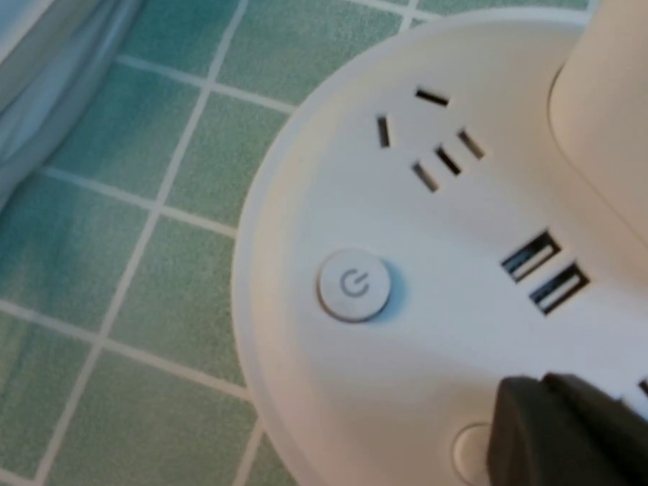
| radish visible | No |
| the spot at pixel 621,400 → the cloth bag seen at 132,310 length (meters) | Cloth bag not visible |
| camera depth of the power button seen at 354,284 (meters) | 0.132 |
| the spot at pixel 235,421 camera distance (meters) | 0.156 |
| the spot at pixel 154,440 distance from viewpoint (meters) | 0.155 |
